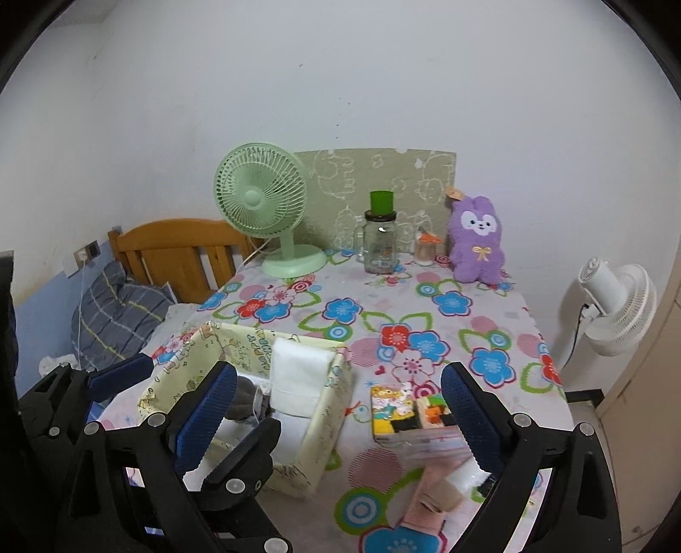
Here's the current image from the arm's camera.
Next, the distance between the table located at [490, 306] and point [302, 483]. In inches, please. No need to be exact.
Answer: ~18 inches
From the camera, how far is the table located at [490, 306] (inches)? No need to be exact.
Answer: Maybe 19 inches.
Could you estimate how far point [131, 322] is from the camera (inches)? No need to be exact.
Answer: Roughly 30 inches from the viewpoint.
How much distance separates the camera from point [302, 483] (inches)? No need to be exact.
Answer: The camera is 7 inches from point [302, 483].
Depth estimate for point [202, 141], please. In inches, please. No need to be exact.
Answer: 26 inches, roughly.
How much distance separates the camera from point [484, 448] (inches)? No need to be exact.
Answer: Looks like 3 inches.
